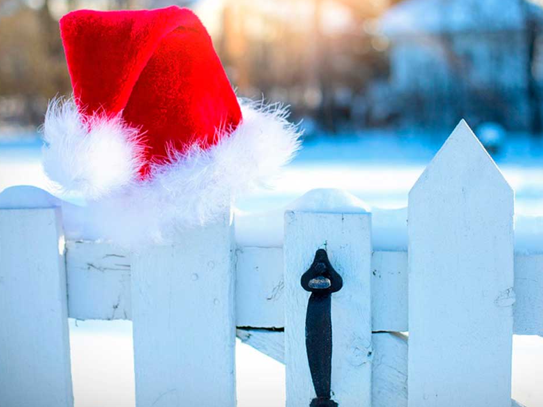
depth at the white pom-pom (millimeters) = 954
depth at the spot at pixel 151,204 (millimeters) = 978
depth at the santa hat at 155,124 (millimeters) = 998
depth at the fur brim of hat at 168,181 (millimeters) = 979
